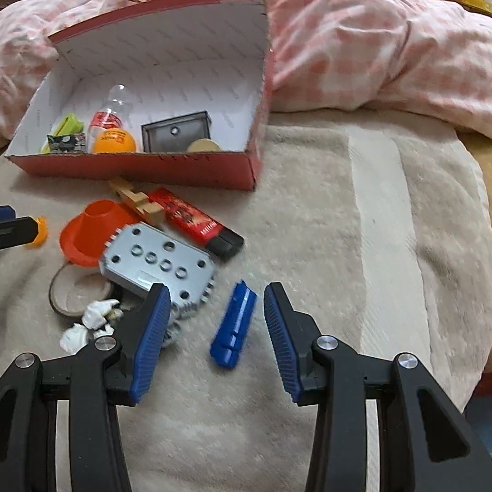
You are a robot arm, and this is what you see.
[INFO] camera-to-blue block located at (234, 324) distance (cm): 13.4
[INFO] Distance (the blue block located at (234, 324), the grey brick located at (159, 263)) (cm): 5.6
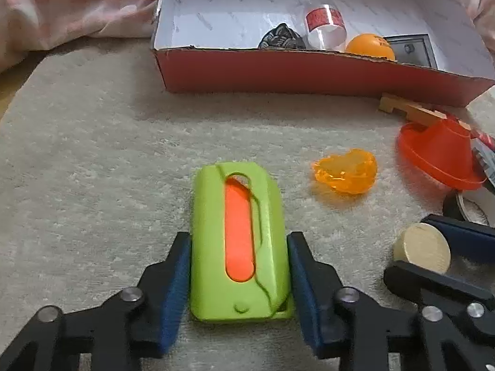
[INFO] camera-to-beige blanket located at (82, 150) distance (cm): 15.5
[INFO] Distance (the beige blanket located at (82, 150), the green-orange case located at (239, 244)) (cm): 11.2
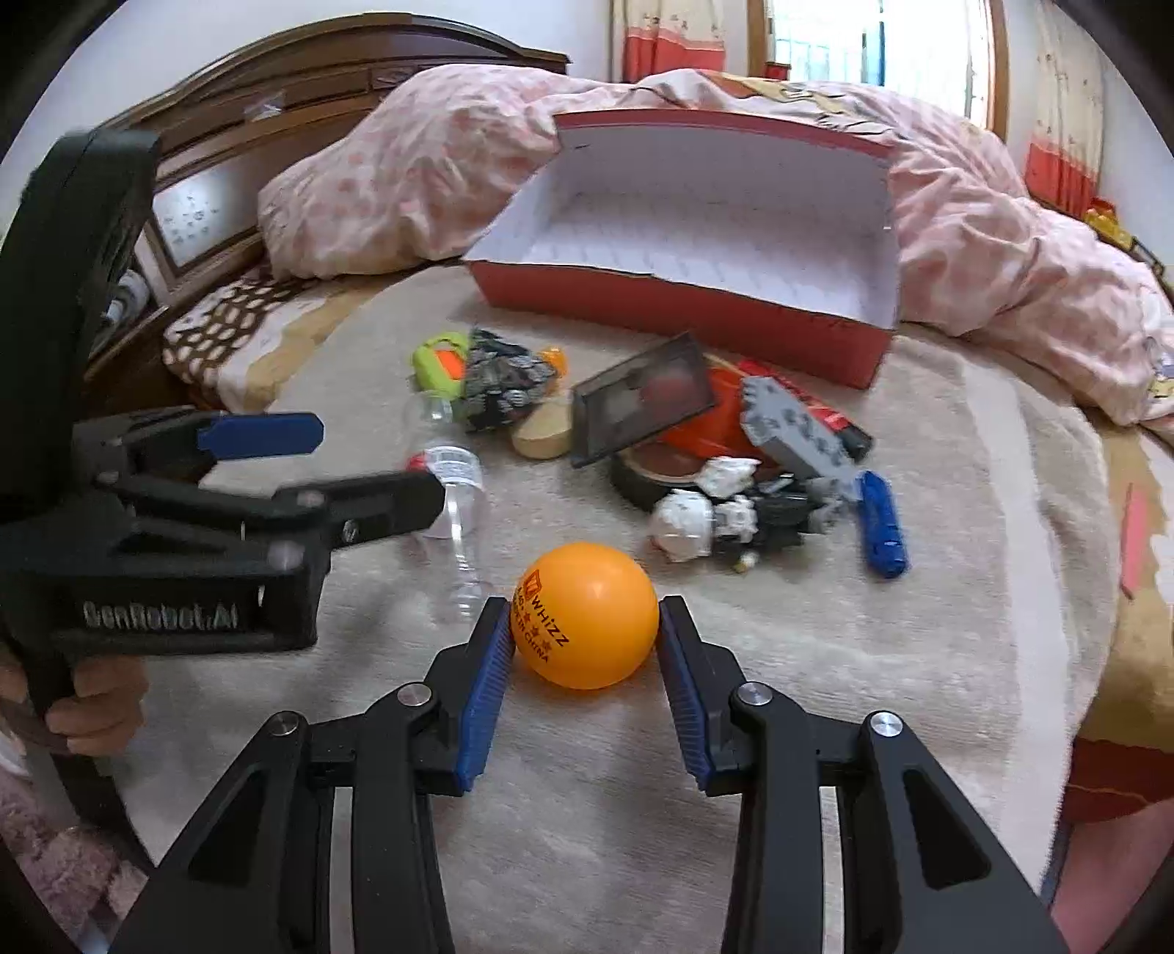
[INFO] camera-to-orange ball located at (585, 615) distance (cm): 10.0
